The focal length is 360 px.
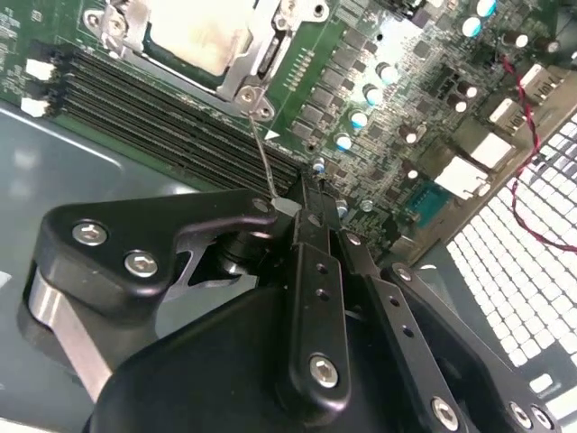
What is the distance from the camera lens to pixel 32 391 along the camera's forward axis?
0.815ft

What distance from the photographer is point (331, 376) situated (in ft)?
0.204

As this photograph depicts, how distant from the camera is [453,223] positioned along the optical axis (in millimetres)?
194

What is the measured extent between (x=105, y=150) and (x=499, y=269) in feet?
0.700

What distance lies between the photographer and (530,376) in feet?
0.414

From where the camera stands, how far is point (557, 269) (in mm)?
133

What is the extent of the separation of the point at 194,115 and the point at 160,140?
0.025 m

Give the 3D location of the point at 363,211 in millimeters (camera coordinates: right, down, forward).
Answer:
(49, -2, 226)

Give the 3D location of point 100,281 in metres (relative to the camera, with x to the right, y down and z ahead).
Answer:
(-0.033, 0.012, 0.064)

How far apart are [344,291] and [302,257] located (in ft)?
0.070

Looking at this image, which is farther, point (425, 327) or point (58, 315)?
point (425, 327)

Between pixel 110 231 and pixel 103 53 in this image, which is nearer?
pixel 110 231

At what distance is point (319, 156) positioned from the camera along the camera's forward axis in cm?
20.7

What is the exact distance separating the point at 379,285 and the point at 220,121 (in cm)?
13.7

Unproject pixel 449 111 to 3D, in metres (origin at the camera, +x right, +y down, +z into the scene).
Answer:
(0.088, -0.056, 0.192)

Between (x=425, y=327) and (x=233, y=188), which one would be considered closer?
(x=425, y=327)

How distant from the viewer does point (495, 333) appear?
145mm

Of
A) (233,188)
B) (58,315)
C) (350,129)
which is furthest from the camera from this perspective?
(233,188)

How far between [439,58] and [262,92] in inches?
3.56

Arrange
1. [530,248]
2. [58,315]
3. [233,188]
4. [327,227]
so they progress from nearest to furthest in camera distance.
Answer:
[58,315], [327,227], [530,248], [233,188]

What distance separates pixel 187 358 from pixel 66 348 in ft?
0.089

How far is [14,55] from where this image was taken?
18.2cm

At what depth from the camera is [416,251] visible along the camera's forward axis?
0.689 feet
